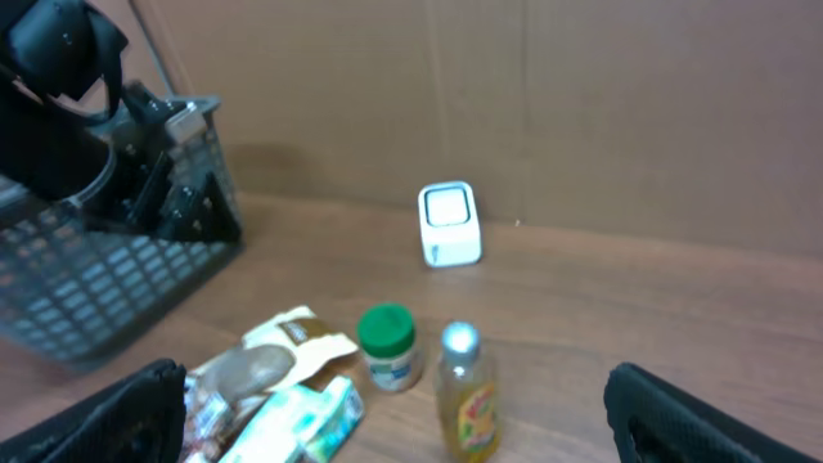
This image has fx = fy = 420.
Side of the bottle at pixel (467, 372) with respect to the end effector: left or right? right
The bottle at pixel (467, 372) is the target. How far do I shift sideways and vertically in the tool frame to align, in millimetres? 49 to the right and 182 down
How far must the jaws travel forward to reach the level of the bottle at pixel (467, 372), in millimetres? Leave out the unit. 195
